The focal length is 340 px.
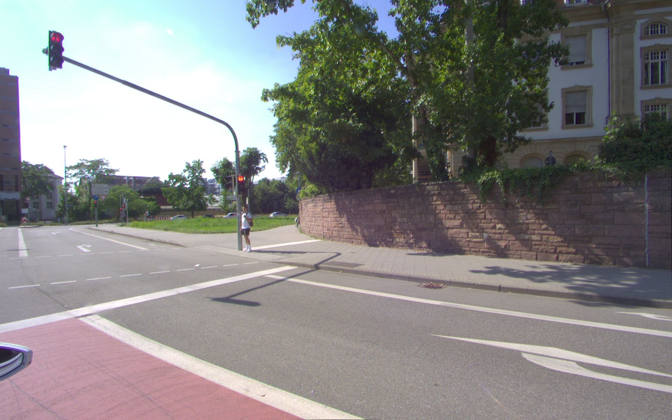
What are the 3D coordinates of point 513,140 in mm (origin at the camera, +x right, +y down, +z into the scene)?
(7656, -3164, 14863)

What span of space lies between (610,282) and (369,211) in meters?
8.76

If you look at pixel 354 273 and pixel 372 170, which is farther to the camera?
pixel 372 170

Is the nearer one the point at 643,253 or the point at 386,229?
the point at 643,253

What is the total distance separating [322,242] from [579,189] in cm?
1060

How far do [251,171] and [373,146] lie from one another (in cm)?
4120

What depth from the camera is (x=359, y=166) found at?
610 inches

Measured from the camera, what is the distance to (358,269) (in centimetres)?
931

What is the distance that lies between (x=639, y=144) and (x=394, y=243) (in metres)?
7.71

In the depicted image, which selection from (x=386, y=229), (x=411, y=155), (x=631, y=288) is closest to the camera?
(x=631, y=288)

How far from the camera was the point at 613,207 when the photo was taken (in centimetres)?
855

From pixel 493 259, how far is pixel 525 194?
2.00 metres

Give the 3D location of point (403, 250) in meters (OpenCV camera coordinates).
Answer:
(2.50, 1.20, 12.85)

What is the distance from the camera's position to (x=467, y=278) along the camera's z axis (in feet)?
25.8

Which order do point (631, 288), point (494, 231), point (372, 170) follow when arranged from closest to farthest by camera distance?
point (631, 288) → point (494, 231) → point (372, 170)

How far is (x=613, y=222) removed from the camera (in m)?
8.58

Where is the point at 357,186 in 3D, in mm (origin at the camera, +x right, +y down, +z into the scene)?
(1049, -1415, 16742)

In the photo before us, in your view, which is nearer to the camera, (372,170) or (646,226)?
(646,226)

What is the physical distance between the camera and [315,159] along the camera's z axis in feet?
50.1

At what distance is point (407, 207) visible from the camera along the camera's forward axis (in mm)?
12876

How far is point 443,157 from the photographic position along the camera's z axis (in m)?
11.8

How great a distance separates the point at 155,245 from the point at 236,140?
7.34 m

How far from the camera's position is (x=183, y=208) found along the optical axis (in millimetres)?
79359
